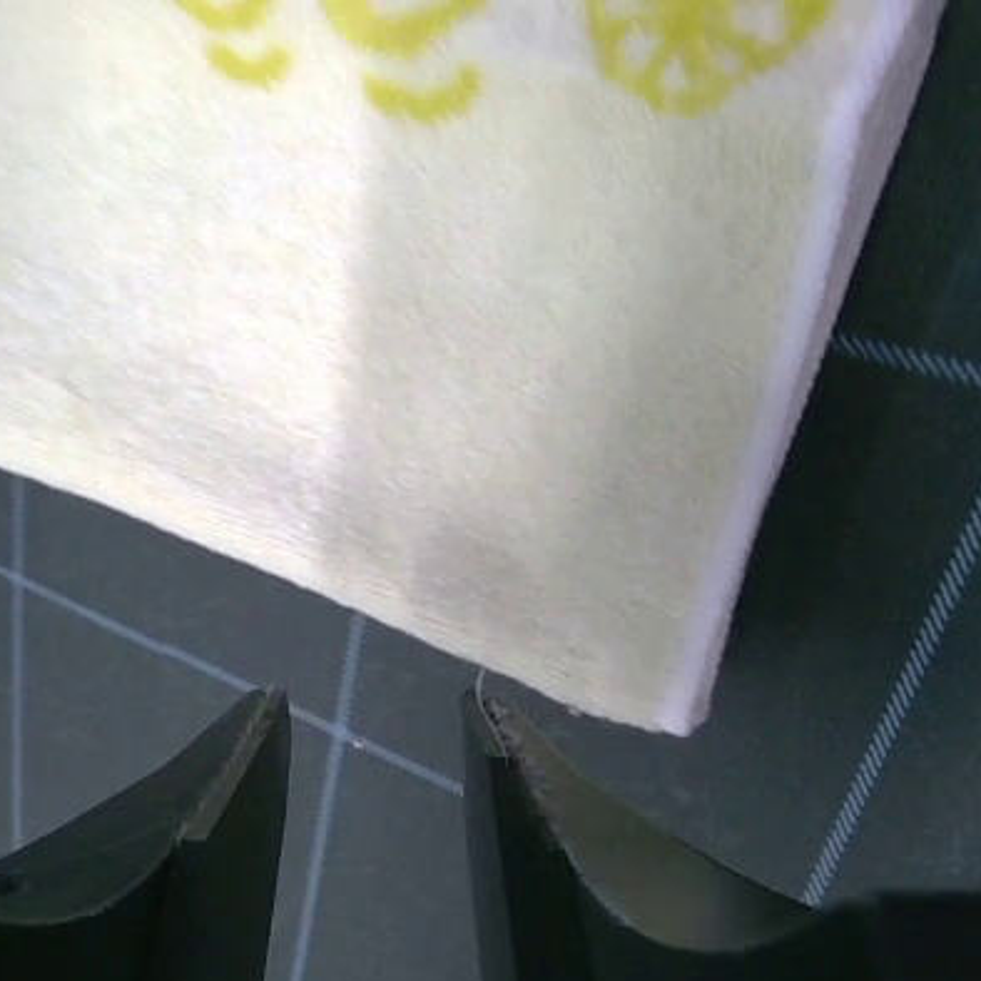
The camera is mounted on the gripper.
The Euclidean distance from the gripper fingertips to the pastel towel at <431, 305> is 7 cm.
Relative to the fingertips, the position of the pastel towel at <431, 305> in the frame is higher.
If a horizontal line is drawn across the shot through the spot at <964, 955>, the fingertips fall above it.
